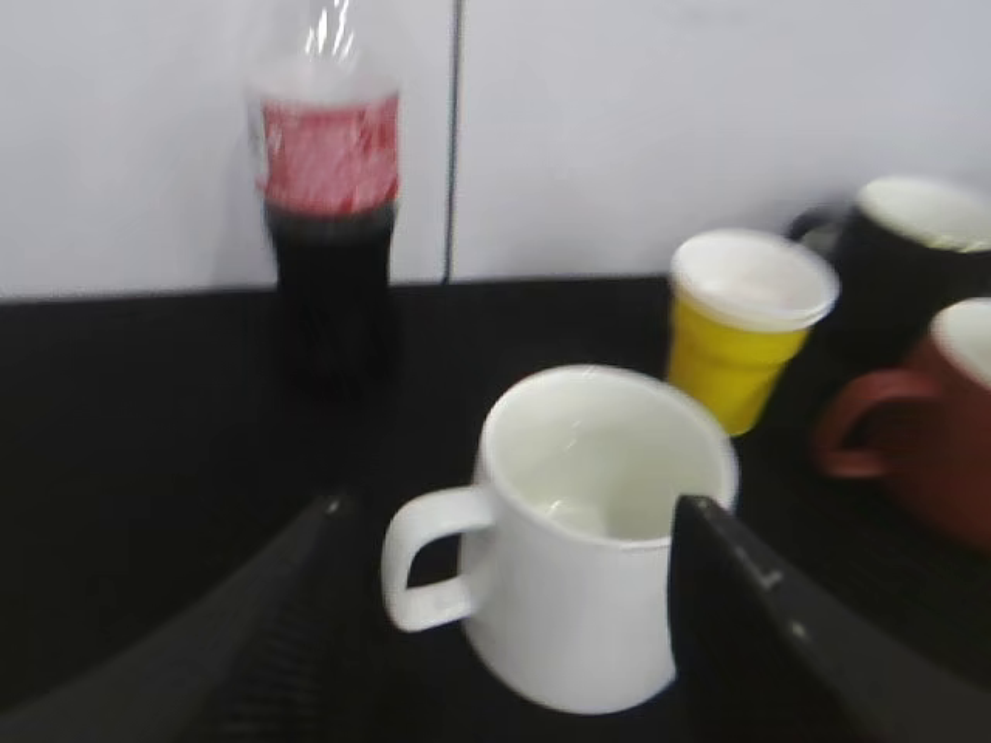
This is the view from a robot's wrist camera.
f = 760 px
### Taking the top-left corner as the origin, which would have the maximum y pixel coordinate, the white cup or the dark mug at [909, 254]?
the white cup

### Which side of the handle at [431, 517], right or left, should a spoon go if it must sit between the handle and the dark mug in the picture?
right

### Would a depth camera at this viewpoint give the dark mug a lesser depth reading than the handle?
no

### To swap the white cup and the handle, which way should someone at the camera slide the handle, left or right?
right

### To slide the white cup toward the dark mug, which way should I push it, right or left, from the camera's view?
right

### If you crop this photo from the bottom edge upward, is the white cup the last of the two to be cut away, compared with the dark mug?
no

